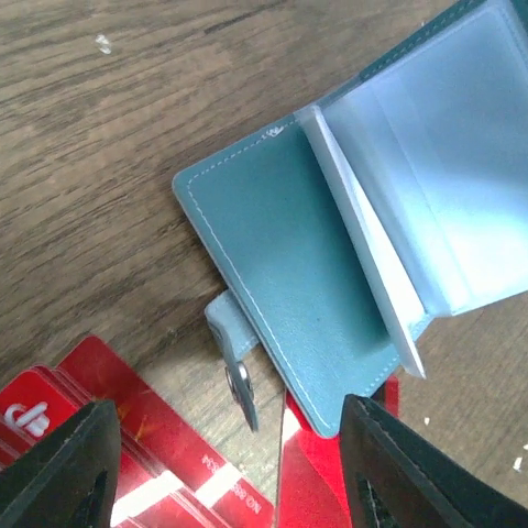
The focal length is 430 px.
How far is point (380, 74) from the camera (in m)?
0.155
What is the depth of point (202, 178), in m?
0.136
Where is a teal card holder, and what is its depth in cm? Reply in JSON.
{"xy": [381, 211], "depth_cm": 17.1}
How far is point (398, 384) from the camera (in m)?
0.174
